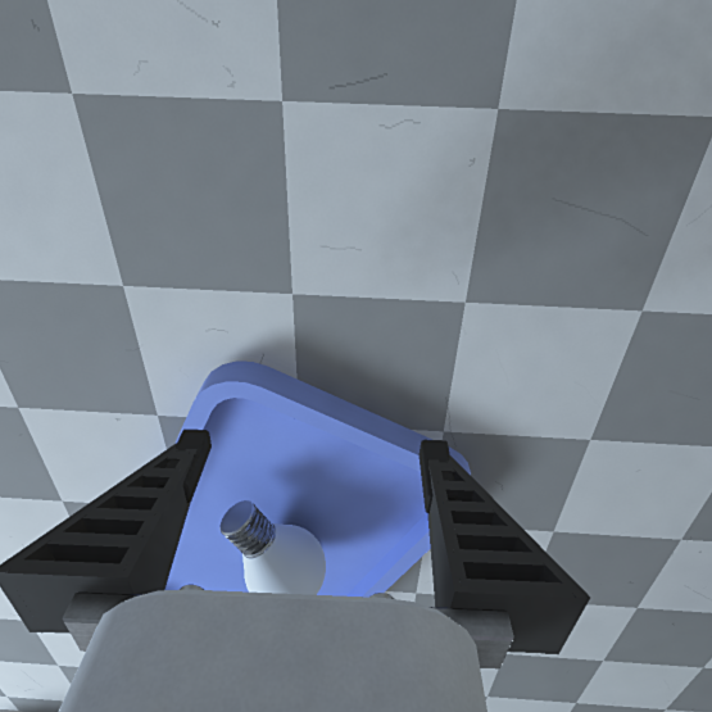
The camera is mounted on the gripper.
The tray seen at (303, 481) — depth, in centimetres? Reply in plain English. -> Depth: 21.3cm.
The point at (653, 463) — depth, in centimetres? Reply in plain English. -> Depth: 20.0cm.
The point at (169, 585) — depth, in centimetres? Reply in plain English. -> Depth: 26.5cm.
The bulb seen at (275, 552) — depth, in centimetres? Reply in plain English. -> Depth: 20.2cm.
The point at (304, 480) — depth, in centimetres? Reply in plain English. -> Depth: 21.2cm.
